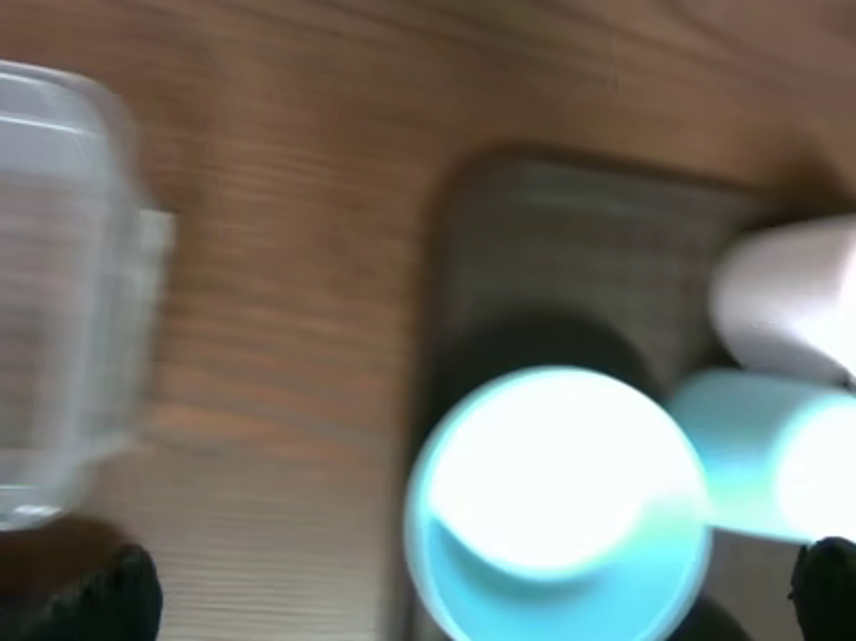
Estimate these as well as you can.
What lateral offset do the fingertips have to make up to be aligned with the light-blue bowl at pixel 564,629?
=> 1.4 in right.
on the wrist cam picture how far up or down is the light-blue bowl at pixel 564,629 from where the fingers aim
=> 6.5 in down.
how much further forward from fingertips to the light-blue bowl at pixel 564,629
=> About 5.2 in.
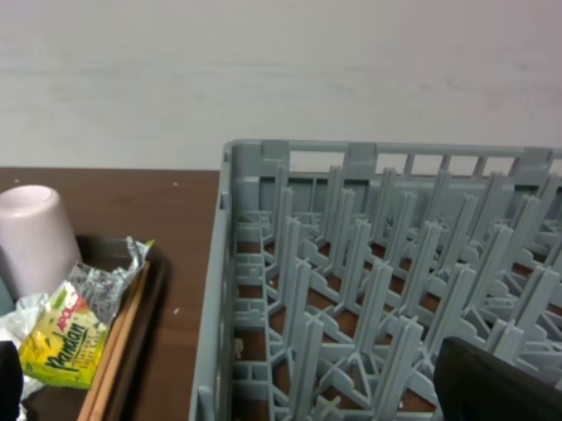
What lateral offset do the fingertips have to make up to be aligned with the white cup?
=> 6.3 in left.
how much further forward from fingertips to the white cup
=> About 8.8 in.
